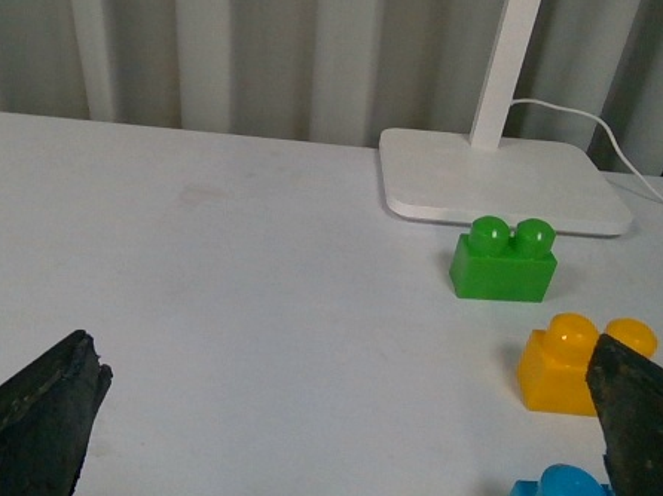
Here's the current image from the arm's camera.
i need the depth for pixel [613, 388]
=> 9.6 cm
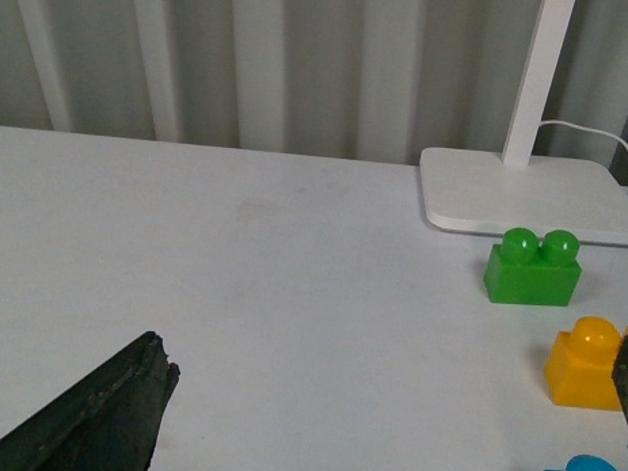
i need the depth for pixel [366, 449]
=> 30.6 cm
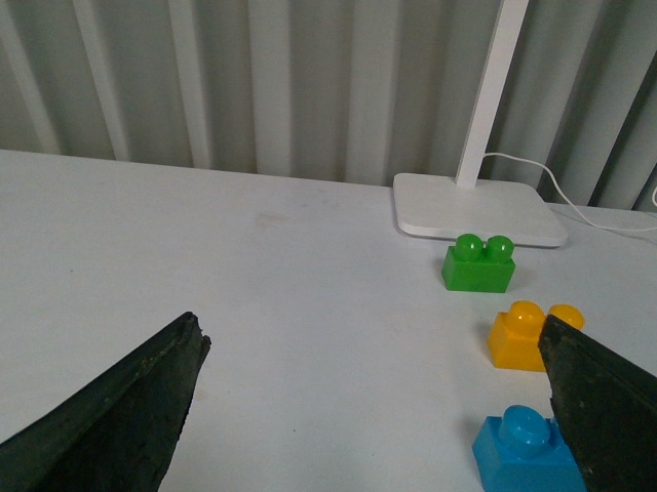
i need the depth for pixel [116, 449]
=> 6.7 cm
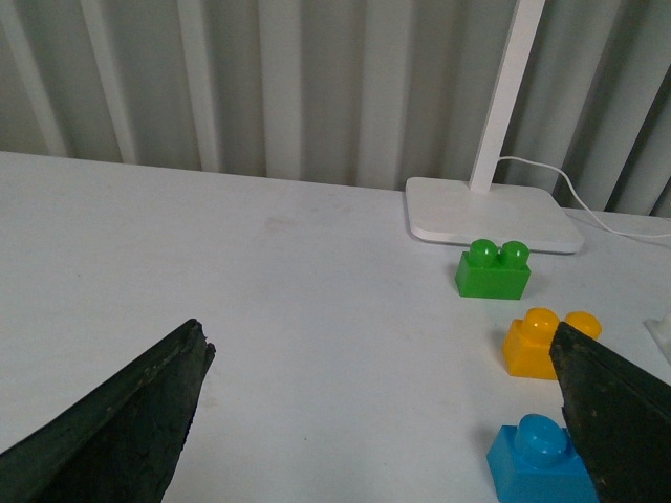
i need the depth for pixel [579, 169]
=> 63.7 cm
